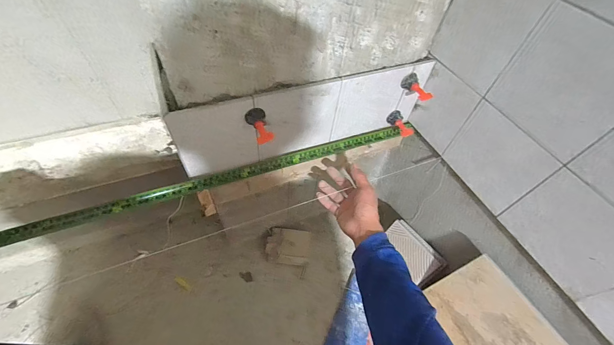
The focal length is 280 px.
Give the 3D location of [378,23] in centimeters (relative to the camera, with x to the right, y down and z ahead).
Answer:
(11.1, -23.0, 42.7)

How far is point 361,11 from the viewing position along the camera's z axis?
0.39 meters

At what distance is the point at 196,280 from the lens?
75.9 cm

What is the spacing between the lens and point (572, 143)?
1.178ft

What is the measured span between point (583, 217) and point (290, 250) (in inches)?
24.40

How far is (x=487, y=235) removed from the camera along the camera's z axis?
0.55 m

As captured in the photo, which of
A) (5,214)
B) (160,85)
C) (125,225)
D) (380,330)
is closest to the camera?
(380,330)

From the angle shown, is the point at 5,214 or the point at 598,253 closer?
the point at 598,253

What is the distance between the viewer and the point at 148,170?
26.38 inches

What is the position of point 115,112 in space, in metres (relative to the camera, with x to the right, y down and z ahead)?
(-0.379, -0.118, 0.543)

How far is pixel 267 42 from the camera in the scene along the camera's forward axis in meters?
0.37

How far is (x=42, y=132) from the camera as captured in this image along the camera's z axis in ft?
1.68

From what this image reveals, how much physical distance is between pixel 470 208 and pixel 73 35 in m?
0.77

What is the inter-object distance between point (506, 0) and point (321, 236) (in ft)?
2.18

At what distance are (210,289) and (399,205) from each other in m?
0.58

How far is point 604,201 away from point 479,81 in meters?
0.23

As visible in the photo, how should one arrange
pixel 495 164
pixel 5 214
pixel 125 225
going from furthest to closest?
pixel 125 225 > pixel 5 214 > pixel 495 164

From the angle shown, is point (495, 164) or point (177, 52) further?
point (495, 164)

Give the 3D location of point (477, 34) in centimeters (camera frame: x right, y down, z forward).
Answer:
(26.7, -21.6, 43.0)

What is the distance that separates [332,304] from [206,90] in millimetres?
606

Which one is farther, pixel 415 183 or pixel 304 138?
pixel 415 183

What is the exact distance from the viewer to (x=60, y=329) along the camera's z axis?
2.171ft

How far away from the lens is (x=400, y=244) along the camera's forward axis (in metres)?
0.73
